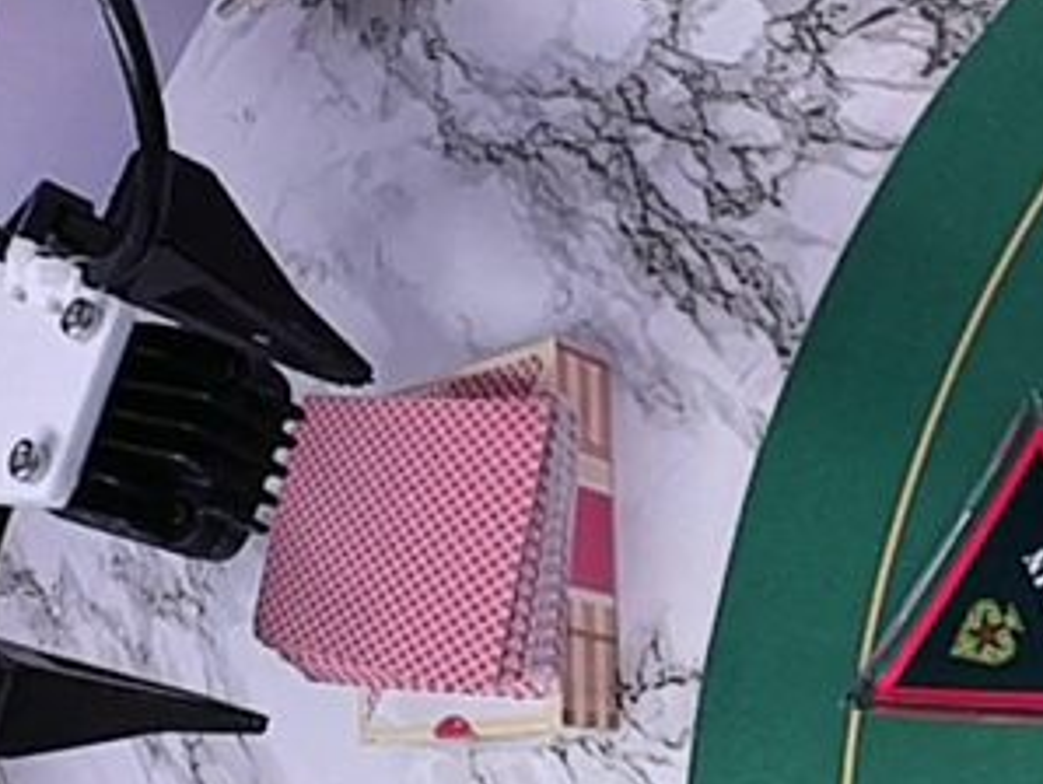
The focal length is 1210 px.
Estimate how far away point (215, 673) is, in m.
0.352
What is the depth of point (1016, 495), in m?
0.214
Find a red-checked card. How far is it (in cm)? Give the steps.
Location: (414, 579)
Edge pixels: (404, 686), (423, 400)
Size in pixels = sqrt((423 - 404)**2 + (686 - 400)**2) = 287 px
Physical size ~ 6.6 cm
Depth = focal length * physical size / size in pixels = 1210 * 6.6 / 287 = 27.8 cm
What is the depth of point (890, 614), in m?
0.226
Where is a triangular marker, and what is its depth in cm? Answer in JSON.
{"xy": [1037, 624], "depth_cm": 20.4}
